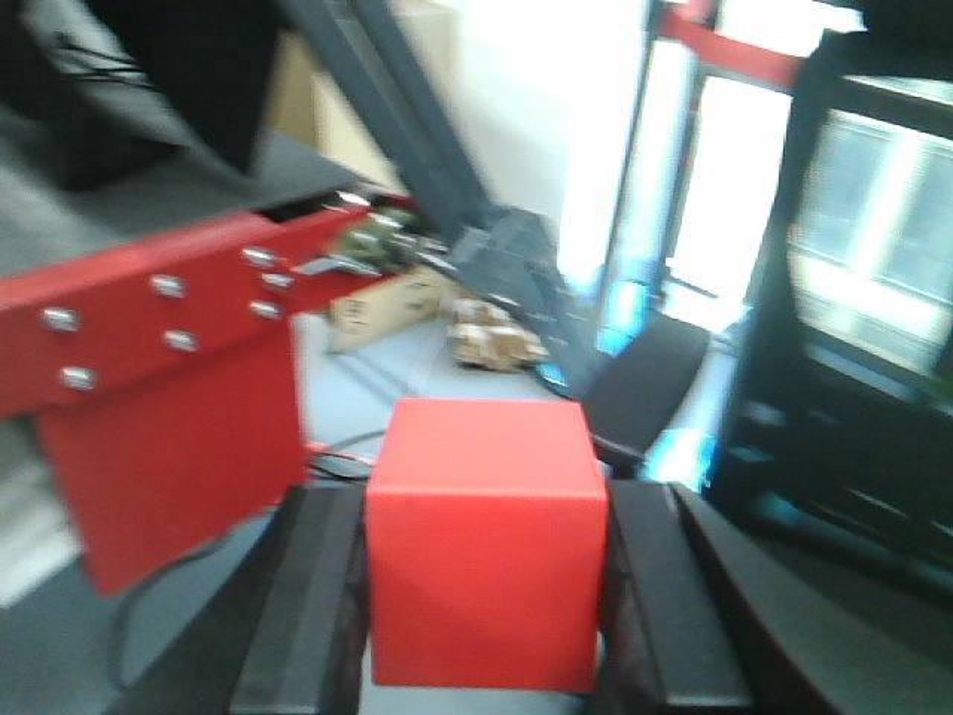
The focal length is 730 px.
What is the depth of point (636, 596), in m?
0.109
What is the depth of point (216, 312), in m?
0.593
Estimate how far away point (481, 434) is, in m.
0.116
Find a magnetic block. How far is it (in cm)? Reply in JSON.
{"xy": [487, 499], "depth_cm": 9.7}
